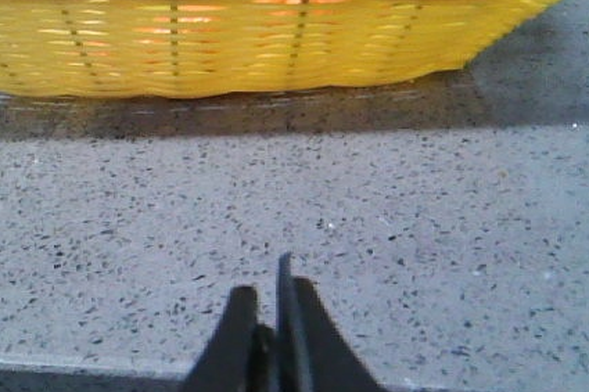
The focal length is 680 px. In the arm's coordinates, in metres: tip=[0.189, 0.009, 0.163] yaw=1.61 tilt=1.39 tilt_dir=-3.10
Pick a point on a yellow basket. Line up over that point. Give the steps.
Yellow basket: pixel (237, 40)
Spot straight below the gripper: below the picture
Gap right in the picture ≈ -0.013 m
Gap up in the picture ≈ 0.165 m
Picture right, in the arm's axes = (cos(yaw), sin(yaw)) = (cos(1.61), sin(1.61)) = (-0.039, 0.999)
Picture up, in the arm's axes = (-sin(yaw), cos(yaw)) = (-0.999, -0.039)
Move = gap right · picture right + gap up · picture up = -0.013 · (-0.039, 0.999) + 0.165 · (-0.999, -0.039) = (-0.164, -0.019) m
Target = tip + move = (0.189, 0.009) + (-0.164, -0.019) = (0.025, -0.010) m
Distance to move = √((-0.164)² + (-0.019)²) = 0.165 m
Lined up to begin with (within 0.02 m)? 0.165 ≥ 0.02, so no
